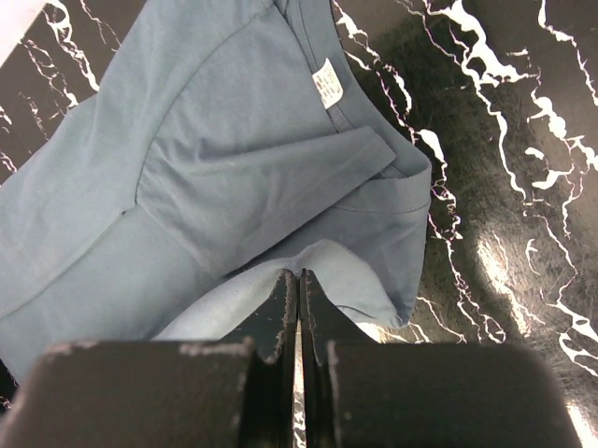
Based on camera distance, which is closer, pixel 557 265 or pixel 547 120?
pixel 547 120

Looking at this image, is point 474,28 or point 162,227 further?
point 162,227

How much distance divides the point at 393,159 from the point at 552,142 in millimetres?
100

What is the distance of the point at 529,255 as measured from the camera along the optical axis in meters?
0.257

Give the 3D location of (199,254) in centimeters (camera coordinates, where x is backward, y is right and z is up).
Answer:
(-35.3, -10.0, -2.5)

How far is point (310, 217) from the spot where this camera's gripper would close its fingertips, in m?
0.155

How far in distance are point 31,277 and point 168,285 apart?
216mm

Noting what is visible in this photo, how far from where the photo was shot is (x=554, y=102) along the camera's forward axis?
22.6 cm

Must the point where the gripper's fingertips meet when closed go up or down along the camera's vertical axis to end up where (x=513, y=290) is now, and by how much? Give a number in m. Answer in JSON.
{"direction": "down", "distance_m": 0.027}

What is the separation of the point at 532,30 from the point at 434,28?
57 millimetres

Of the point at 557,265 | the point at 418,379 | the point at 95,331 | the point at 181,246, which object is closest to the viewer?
the point at 418,379

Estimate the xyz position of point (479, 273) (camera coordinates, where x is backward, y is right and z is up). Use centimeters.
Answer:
(-27.2, 13.2, -3.4)

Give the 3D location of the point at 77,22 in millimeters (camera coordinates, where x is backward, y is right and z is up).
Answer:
(-324, -202, 184)

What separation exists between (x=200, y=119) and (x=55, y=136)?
0.171 meters

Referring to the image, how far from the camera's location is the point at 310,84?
0.272 m

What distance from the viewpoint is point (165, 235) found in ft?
1.188

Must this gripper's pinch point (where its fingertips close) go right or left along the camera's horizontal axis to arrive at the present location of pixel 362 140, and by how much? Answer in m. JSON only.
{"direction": "right", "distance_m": 0.045}

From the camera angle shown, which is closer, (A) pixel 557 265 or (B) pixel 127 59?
(A) pixel 557 265

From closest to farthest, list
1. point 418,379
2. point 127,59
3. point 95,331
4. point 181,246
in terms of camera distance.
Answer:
1. point 418,379
2. point 127,59
3. point 181,246
4. point 95,331

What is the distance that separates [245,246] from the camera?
1.095ft

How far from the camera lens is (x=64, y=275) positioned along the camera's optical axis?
434 mm

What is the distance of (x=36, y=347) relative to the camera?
19.55 inches

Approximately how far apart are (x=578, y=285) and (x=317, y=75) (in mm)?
238

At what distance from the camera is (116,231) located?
0.382m

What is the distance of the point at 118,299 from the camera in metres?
0.413

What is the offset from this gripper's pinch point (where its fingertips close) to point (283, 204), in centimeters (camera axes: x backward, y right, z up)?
(-15.7, -1.4, 3.9)

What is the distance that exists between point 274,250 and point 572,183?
22.5 cm
